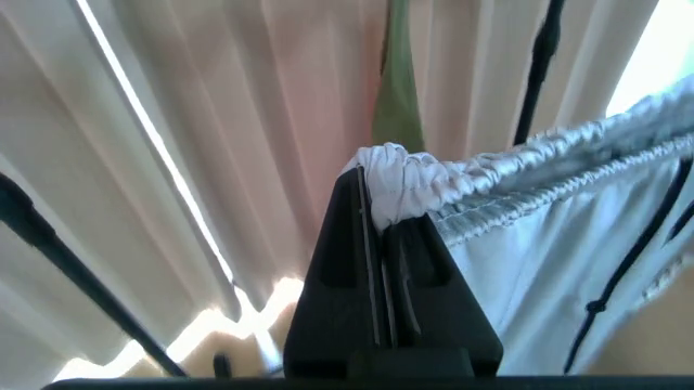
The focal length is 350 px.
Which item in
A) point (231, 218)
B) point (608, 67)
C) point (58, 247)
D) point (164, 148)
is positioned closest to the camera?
point (58, 247)

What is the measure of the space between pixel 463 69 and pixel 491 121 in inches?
9.61

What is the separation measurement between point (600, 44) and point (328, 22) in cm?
86.4

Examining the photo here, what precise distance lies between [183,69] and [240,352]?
30.48 inches

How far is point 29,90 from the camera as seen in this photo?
22.08 inches

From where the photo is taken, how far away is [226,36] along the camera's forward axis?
607 mm

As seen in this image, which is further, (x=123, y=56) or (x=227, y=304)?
(x=227, y=304)

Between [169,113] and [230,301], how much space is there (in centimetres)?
57.4

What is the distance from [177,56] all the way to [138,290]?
58.1 centimetres

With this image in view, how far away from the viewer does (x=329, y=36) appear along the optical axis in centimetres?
66.6

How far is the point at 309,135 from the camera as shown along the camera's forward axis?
30.65 inches

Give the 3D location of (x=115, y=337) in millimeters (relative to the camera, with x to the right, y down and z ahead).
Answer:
(-622, 389, 961)

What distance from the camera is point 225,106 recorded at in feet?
2.274

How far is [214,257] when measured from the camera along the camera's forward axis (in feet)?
2.913

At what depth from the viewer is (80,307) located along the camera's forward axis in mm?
848

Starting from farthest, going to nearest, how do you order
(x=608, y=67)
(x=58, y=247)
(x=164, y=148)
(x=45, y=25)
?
1. (x=608, y=67)
2. (x=164, y=148)
3. (x=45, y=25)
4. (x=58, y=247)

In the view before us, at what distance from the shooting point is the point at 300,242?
39.04 inches

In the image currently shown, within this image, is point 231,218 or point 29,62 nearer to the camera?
point 29,62

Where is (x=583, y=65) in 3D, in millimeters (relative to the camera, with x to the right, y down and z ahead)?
(712, -385, 1050)

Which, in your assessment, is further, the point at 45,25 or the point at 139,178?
the point at 139,178

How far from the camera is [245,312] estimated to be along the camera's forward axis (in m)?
1.056

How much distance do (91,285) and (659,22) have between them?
57.89 inches

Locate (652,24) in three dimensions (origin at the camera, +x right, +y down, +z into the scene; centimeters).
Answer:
(88.8, -49.2, 102.2)
